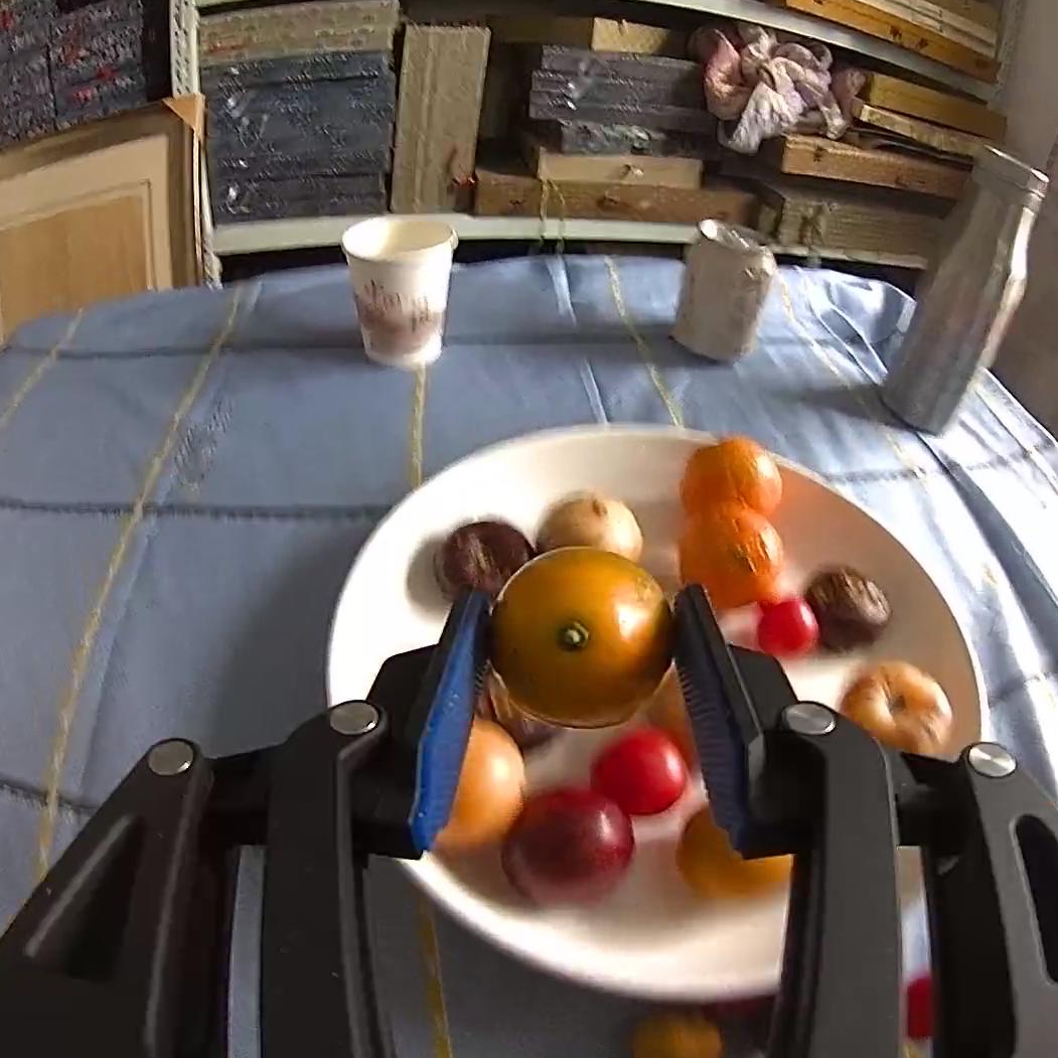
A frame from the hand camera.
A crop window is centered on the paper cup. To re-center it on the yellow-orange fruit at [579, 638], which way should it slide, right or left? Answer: Right.
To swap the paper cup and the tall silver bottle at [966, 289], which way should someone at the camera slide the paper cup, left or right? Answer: Right.
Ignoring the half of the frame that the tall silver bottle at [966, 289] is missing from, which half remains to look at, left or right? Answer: Right.
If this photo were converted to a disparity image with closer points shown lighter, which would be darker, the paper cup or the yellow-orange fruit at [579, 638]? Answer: The paper cup.
